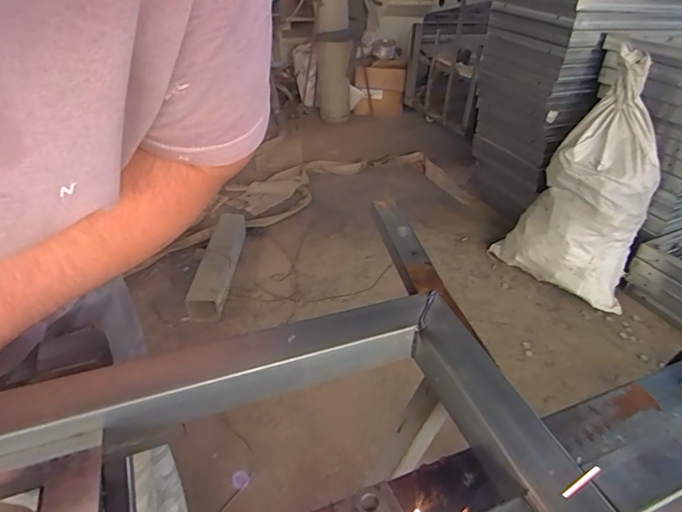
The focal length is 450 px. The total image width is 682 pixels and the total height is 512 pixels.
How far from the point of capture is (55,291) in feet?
1.127

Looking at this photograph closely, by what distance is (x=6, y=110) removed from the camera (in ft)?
0.658

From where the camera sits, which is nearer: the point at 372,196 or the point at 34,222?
the point at 34,222

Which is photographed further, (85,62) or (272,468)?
(272,468)

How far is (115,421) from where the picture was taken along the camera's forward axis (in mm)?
344

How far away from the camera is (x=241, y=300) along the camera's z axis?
1.728 metres

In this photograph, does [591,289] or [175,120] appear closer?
[175,120]

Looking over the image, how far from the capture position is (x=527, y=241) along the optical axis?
182.4 centimetres

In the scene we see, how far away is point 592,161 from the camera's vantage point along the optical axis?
1.590m

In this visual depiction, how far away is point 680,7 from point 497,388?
270.7 cm

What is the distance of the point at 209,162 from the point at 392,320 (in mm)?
200

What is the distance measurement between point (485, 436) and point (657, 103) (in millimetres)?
2056

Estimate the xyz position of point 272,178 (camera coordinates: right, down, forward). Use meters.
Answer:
(-0.365, -0.417, 2.477)

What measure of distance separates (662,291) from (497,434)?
71.38 inches

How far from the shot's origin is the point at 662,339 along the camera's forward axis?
5.315 ft

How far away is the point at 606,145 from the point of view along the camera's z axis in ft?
5.084

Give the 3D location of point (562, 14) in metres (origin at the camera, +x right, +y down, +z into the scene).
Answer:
(0.876, -0.953, 1.693)

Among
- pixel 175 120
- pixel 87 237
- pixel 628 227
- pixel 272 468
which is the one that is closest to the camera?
pixel 175 120

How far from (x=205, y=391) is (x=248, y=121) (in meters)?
0.205

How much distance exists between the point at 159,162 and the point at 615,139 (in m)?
1.714

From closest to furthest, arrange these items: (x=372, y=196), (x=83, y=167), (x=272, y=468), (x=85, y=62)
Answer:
(x=85, y=62) → (x=83, y=167) → (x=272, y=468) → (x=372, y=196)

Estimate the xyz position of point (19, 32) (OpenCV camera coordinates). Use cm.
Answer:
(-12.4, -8.6, 18.7)

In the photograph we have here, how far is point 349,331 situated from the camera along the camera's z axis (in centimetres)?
38.3
